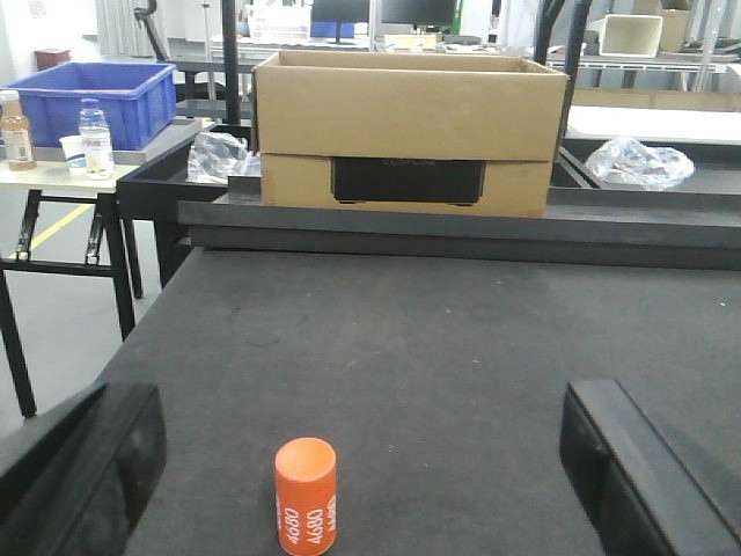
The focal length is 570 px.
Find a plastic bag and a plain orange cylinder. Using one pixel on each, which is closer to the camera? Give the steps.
Plastic bag: pixel (623, 161), depth ≈ 158.5 cm
Plain orange cylinder: pixel (305, 460), depth ≈ 41.8 cm
Comparison: 41.8 < 158.5
Answer: plain orange cylinder
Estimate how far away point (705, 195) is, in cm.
109.9
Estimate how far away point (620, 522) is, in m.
0.082
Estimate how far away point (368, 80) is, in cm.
82.2
